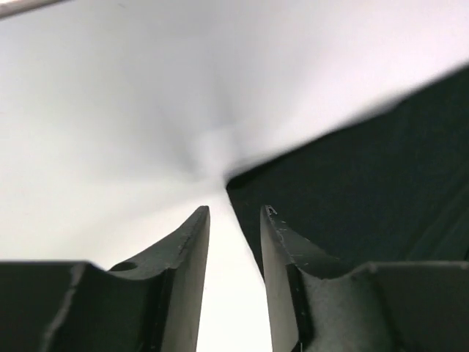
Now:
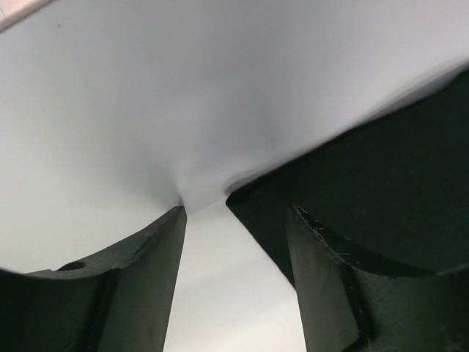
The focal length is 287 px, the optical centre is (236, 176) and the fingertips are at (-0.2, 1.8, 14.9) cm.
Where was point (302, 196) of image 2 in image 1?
[280, 193]
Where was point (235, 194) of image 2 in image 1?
[233, 181]
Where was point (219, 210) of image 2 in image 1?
[219, 195]
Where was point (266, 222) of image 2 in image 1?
[254, 212]
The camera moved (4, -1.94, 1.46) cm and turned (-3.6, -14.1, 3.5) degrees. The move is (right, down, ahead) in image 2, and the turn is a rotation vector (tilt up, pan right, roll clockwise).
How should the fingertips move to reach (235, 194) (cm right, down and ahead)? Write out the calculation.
Same point in image 1: (233, 181)
Lens distortion: small
With the camera's turn undone = (233, 181) rotated by (3.6, 14.1, -3.5) degrees = (305, 161)
Disparity in x = 305 - 235 = 70 px
Pixels from centre = 305 - 236 = 69 px
Depth = (focal length * move right - pixels from centre * move ahead) / disparity = (287 * 4 - 69 * 1.46) / 70 = (1148 - 100.74) / 70 = 1047.26 / 70 = 15.0 cm
Right of the camera = (x - centre x) * depth / focal length = (235 - 236) * 15.0 / 287 = -0.1 cm
Down from the camera = (y - centre y) * depth / focal length = (194 - 176) * 15.0 / 287 = 0.9 cm
From the fingertips = (right, down, depth) - fingertips = (-0.1, 0.9, 15.0) - (-0.2, 1.8, 14.9) = (0.1, -0.9, 0.1) cm
Is that point where the fingertips would close? maybe
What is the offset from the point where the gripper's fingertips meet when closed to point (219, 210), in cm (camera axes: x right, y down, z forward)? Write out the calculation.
Same point in image 1: (219, 195)
Lens distortion: small
With the camera's turn undone = (219, 195) rotated by (3.6, 14.1, -3.5) degrees = (291, 176)
Disparity in x = 291 - 219 = 72 px
Pixels from centre = 291 - 236 = 55 px
Depth = (focal length * move right - pixels from centre * move ahead) / disparity = (287 * 4 - 55 * 1.46) / 72 = (1148 - 80.3) / 72 = 1067.7 / 72 = 14.8 cm
Right of the camera = (x - centre x) * depth / focal length = (219 - 236) * 14.8 / 287 = -0.9 cm
Down from the camera = (y - centre y) * depth / focal length = (210 - 176) * 14.8 / 287 = 1.8 cm
From the fingertips = (right, down, depth) - fingertips = (-0.9, 1.8, 14.8) - (-0.2, 1.8, 14.9) = (-0.7, 0.0, -0.1) cm
Is that point where the fingertips would close? yes
